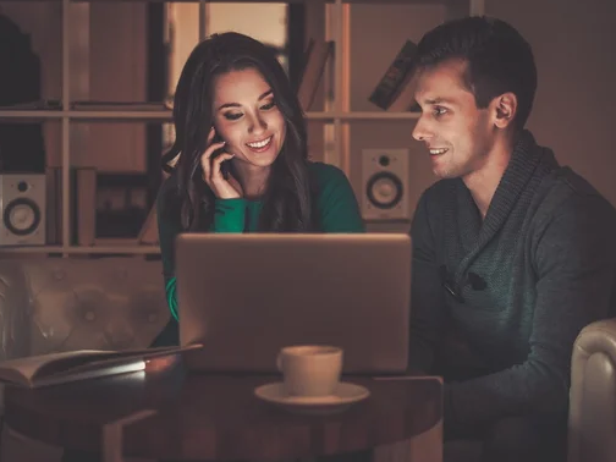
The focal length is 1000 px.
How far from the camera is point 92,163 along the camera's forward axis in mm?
6653

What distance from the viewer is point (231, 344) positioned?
1.65 meters

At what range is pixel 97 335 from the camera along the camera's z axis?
116 inches

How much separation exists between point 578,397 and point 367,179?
1.81m

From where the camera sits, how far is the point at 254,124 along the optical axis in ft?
8.46

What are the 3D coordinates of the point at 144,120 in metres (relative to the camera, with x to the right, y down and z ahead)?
(-0.58, -0.40, 3.59)

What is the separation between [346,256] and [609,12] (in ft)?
7.85

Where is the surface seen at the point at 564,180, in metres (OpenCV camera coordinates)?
(0.59, -0.12, 2.33)

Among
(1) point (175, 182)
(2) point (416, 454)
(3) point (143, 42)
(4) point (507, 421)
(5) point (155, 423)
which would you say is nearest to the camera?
(5) point (155, 423)

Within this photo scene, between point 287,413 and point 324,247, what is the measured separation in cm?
28

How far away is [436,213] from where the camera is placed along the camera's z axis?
258 centimetres

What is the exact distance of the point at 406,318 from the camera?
1627 mm

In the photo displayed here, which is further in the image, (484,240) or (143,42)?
(143,42)

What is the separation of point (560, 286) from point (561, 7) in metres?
1.74

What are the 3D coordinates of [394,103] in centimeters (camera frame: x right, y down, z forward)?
(31, -46, 365)

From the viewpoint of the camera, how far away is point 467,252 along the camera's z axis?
2.48 metres

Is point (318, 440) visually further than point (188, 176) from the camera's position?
No

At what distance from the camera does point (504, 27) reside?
2.55 m

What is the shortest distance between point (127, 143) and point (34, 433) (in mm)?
5528

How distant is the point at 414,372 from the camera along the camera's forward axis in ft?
5.84

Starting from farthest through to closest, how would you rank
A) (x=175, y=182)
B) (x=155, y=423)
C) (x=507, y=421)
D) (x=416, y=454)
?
1. (x=175, y=182)
2. (x=507, y=421)
3. (x=416, y=454)
4. (x=155, y=423)

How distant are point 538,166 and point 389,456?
95cm

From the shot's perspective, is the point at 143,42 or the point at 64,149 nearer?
the point at 64,149
